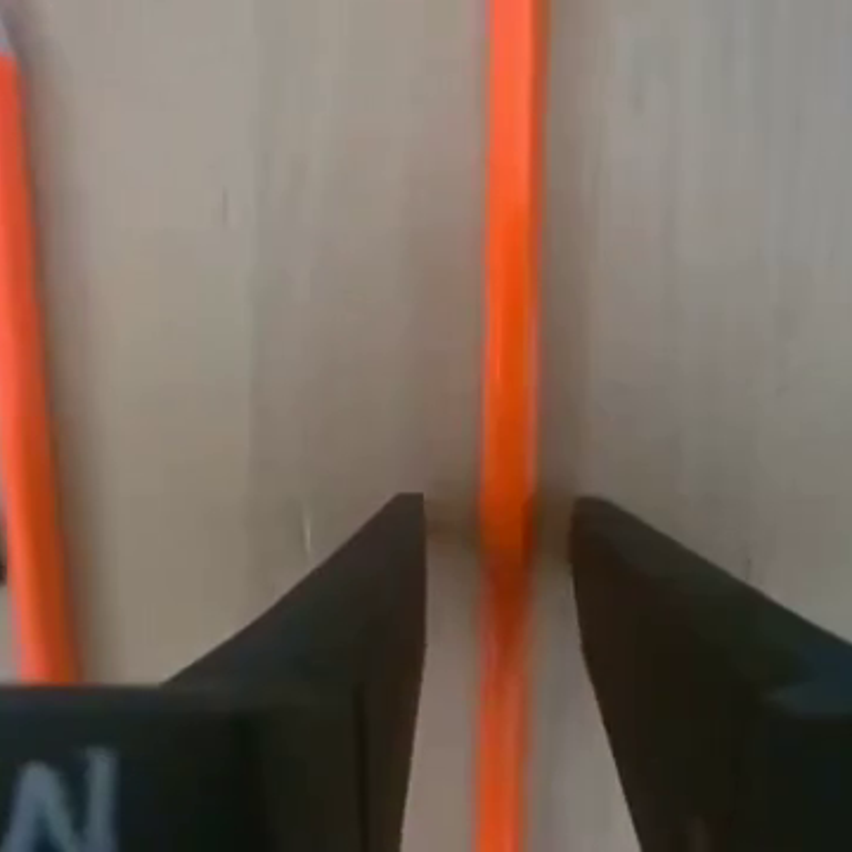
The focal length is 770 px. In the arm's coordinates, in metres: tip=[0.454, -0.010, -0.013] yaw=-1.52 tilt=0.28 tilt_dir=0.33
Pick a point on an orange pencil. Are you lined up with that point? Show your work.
Orange pencil: at (510, 261)
Going straight down, the gripper lands at: (495, 553)
Offset right in the image ≈ 0.001 m
Offset up in the image ≈ 0.040 m
Image right, in the arm's axes = (cos(yaw), sin(yaw)) = (cos(-1.52), sin(-1.52)) = (0.051, -0.999)
Image up, in the arm's axes = (-sin(yaw), cos(yaw)) = (0.999, 0.051)
Move = offset right × image right + offset up × image up = 0.001 × (0.051, -0.999) + 0.040 × (0.999, 0.051) = (0.040, 0.001) m
New position = tip + move = (0.454, -0.010) + (0.040, 0.001) = (0.494, -0.009) m
Length of the move = √(0.040² + 0.001²) = 0.040 m
Lined up (within 0.02 m)? 0.040 ≥ 0.02, so no
